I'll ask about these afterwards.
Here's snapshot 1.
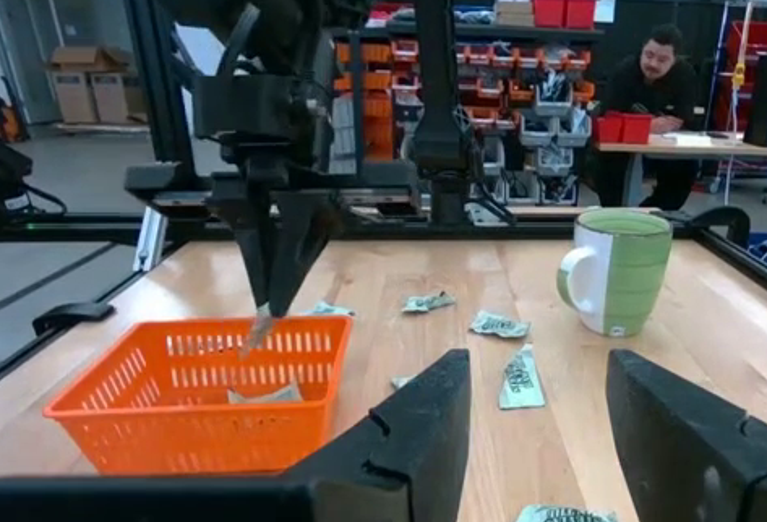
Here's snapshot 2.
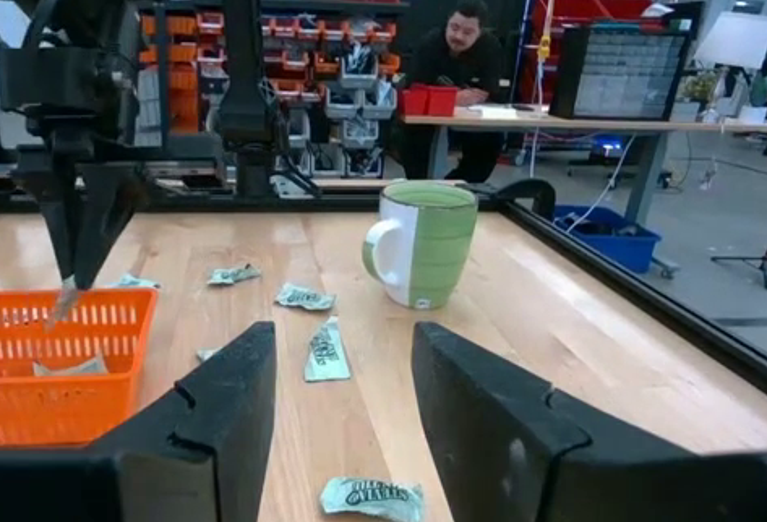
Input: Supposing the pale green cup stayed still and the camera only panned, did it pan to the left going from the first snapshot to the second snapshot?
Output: no
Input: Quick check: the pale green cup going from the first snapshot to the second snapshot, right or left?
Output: left
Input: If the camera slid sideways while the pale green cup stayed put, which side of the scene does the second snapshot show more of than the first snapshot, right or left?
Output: right
